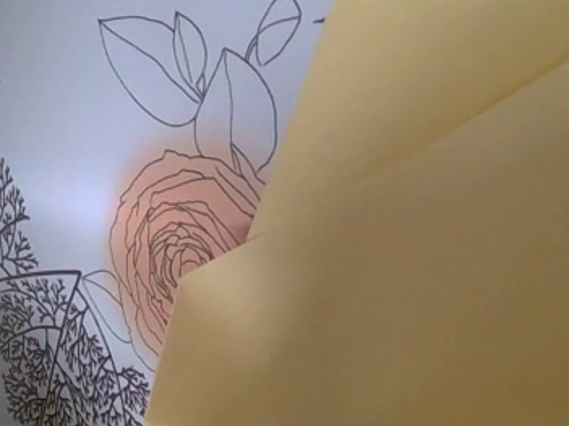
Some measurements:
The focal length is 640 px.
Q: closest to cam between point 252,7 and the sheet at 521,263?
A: sheet at 521,263
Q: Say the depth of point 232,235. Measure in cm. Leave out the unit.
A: 9.7
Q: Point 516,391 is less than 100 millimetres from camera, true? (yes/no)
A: Yes
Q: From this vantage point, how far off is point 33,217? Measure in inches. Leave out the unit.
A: 4.9
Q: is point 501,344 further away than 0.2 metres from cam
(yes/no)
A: No
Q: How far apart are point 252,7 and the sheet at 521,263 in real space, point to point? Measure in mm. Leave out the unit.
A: 50
